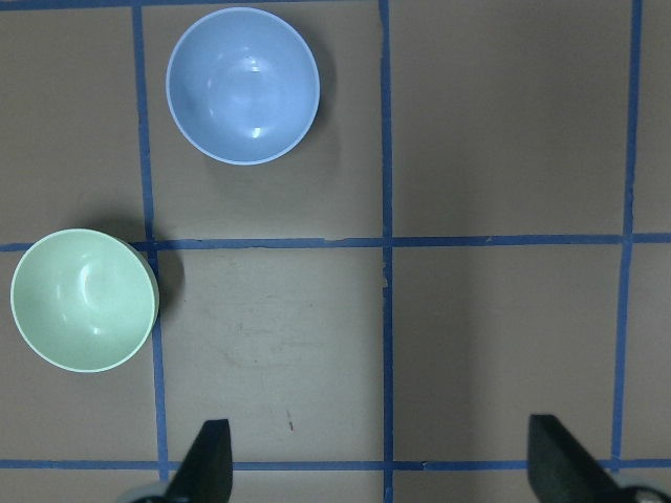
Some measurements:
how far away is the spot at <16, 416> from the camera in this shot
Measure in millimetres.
Around 523 mm
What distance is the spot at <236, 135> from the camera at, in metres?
Around 0.472 m
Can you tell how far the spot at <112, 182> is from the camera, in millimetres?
Around 493 mm
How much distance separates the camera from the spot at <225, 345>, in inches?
Around 20.1 in
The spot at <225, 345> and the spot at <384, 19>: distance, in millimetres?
Around 364 mm
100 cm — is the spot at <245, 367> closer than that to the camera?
Yes
